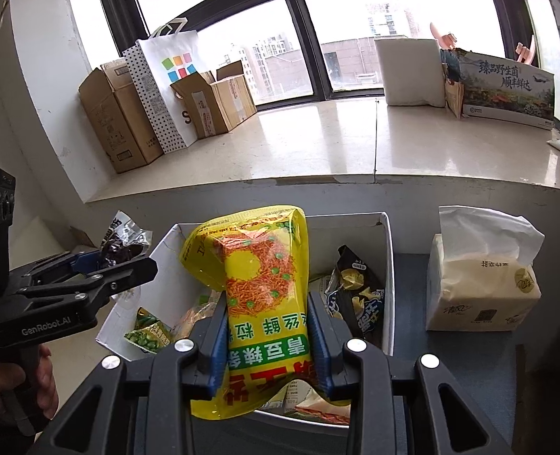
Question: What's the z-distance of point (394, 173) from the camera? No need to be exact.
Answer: approx. 11 inches

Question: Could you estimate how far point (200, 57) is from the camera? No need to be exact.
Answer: approx. 28 inches

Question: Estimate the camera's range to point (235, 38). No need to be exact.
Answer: approx. 28 inches

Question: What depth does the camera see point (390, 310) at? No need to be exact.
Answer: approx. 6 inches

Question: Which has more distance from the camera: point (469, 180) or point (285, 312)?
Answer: point (469, 180)

